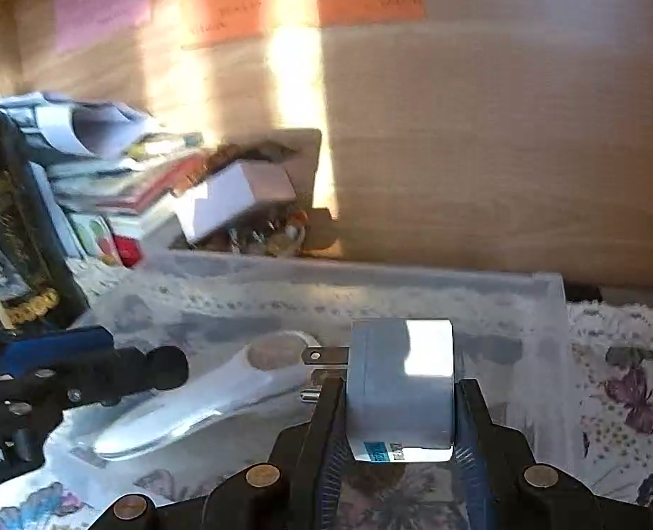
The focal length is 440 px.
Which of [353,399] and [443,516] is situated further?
[443,516]

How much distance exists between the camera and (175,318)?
1.048 feet

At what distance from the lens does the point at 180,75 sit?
35.1 centimetres

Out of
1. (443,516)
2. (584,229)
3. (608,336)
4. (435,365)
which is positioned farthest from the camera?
(584,229)

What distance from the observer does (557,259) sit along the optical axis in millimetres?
321

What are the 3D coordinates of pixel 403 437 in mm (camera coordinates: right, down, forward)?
(19, 44, 105)

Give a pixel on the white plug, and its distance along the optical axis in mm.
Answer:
[402, 385], 109 mm

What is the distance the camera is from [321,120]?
1.092 ft

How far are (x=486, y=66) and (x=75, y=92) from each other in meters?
0.409

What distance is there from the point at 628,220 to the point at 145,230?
371 millimetres

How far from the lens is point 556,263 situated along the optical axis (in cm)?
32.2

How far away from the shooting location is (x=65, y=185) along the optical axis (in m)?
0.297

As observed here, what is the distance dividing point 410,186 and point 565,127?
0.421ft

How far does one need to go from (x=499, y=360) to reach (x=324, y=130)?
0.217m

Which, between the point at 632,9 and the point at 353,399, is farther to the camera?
the point at 632,9

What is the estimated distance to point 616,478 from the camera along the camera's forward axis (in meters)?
0.163

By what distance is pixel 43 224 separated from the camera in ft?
0.968

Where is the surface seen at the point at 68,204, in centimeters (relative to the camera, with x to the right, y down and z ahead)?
(-20.5, -4.9, 30.1)
